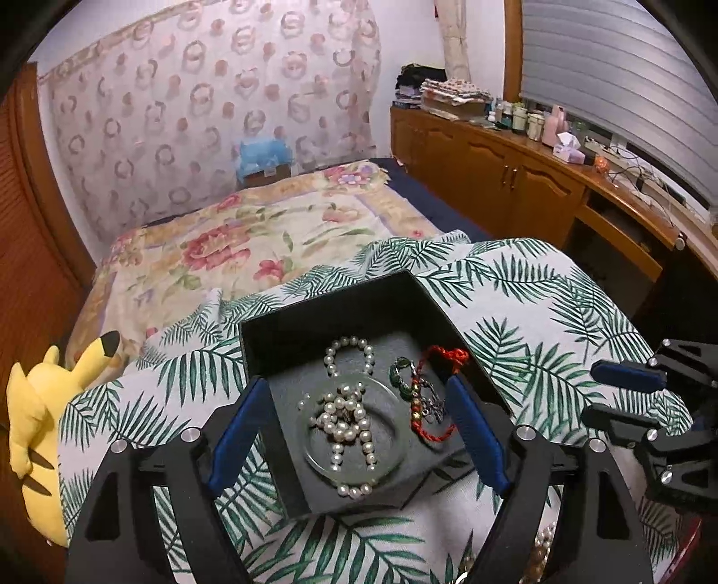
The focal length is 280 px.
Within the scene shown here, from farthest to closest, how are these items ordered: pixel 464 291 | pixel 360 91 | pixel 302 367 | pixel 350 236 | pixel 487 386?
pixel 360 91, pixel 350 236, pixel 464 291, pixel 302 367, pixel 487 386

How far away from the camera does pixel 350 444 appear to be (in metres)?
0.17

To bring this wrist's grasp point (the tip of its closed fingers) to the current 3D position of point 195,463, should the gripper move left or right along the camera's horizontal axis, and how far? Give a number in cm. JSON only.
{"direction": "left", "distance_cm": 4.7}

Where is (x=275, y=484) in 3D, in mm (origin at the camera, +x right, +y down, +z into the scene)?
(-39, 85, 106)

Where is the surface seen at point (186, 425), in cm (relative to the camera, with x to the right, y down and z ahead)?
(-14.0, 9.8, 17.7)

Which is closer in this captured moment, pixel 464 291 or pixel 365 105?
pixel 464 291

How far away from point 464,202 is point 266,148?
132.7cm

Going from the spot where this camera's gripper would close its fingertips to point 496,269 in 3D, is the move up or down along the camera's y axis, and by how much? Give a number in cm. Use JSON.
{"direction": "up", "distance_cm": 7.6}

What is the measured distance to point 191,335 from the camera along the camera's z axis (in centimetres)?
50.1

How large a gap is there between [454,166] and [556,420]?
162.5 centimetres

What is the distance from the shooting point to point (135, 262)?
822 millimetres

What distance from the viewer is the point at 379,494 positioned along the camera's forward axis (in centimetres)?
14.9

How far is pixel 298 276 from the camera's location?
2.362 ft

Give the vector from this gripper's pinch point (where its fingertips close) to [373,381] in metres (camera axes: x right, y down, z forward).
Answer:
(0.011, 0.021, 0.070)

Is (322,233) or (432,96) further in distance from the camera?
(432,96)

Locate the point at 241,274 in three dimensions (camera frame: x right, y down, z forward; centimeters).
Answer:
(-34.0, -9.0, 74.9)

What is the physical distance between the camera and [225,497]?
14.3 cm

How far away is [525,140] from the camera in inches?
41.26

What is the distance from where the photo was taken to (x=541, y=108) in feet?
3.56

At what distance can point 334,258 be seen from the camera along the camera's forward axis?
77.3cm

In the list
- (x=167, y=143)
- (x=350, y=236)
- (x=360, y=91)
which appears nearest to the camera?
(x=350, y=236)

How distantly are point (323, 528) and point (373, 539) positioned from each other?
3.3 centimetres

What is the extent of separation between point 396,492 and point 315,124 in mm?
2019

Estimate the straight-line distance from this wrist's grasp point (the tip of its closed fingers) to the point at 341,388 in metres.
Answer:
0.07

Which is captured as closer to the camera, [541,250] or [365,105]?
[541,250]

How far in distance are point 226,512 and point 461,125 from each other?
1.71 m

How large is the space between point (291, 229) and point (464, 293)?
763 millimetres
